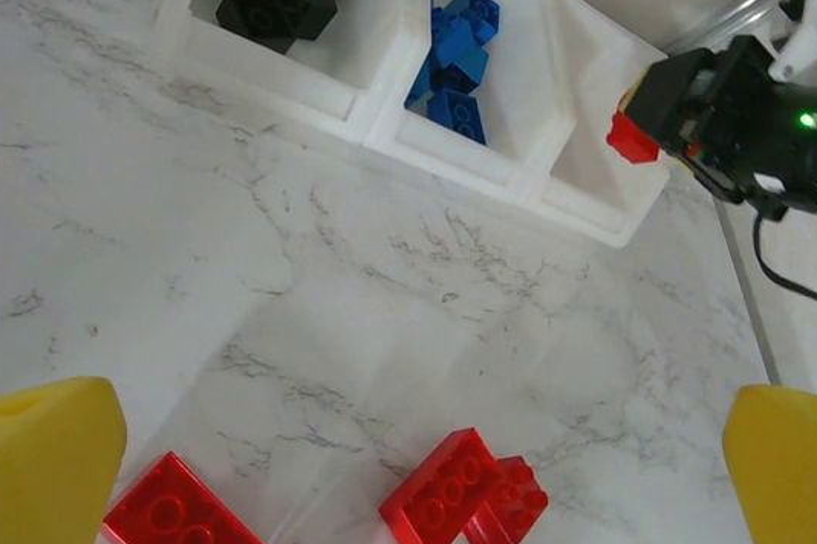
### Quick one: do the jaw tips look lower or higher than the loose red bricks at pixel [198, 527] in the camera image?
higher

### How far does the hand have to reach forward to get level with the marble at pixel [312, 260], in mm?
about 204 mm

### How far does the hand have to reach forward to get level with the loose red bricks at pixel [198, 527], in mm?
about 68 mm

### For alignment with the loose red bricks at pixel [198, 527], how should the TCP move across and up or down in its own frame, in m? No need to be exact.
left: 0.08 m, down: 0.13 m

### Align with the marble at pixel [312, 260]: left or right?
left

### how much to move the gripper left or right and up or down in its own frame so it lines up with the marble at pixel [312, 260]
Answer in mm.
left: 61 mm, down: 103 mm

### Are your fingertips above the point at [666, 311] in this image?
no

